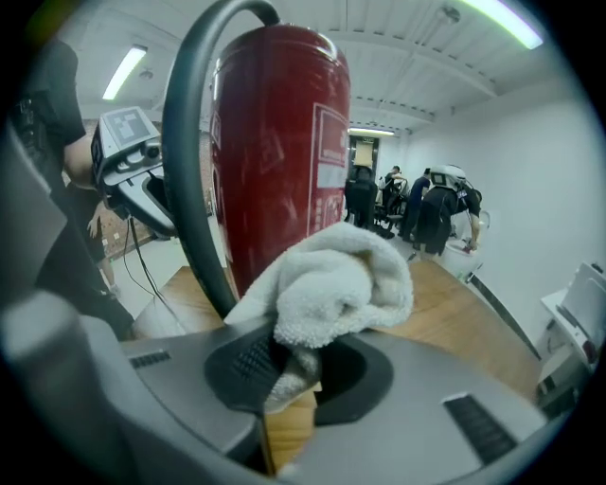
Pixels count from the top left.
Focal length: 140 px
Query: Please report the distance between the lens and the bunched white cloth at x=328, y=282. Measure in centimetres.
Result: 7.3
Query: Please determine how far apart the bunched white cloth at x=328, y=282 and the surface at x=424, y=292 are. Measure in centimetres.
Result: 46.3
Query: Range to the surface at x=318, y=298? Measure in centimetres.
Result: 7.0
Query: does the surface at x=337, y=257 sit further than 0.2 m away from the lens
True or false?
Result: False.
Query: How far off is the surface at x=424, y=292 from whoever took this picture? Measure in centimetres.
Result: 33.7
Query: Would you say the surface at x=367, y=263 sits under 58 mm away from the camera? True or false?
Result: False.
